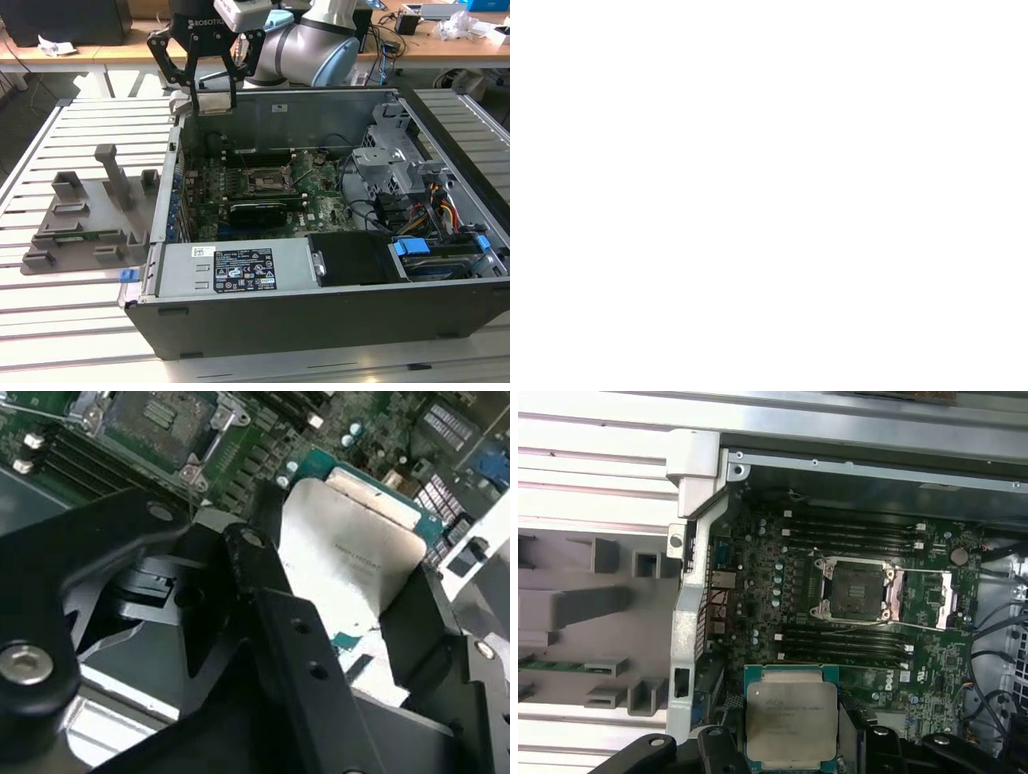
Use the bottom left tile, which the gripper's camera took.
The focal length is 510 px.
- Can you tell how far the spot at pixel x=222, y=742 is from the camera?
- Roughly 7.2 centimeters.
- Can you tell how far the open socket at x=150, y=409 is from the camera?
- Roughly 34.0 centimeters.
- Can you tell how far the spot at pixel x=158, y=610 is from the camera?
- Roughly 11.0 centimeters.
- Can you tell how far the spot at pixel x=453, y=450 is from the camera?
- Roughly 24.9 centimeters.
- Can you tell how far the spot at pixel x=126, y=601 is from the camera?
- Roughly 10.7 centimeters.
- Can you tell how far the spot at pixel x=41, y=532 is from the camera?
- Roughly 9.0 centimeters.
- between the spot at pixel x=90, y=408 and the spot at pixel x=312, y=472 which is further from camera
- The spot at pixel x=90, y=408.
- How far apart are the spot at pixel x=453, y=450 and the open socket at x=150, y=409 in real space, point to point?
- Roughly 19.8 centimeters.
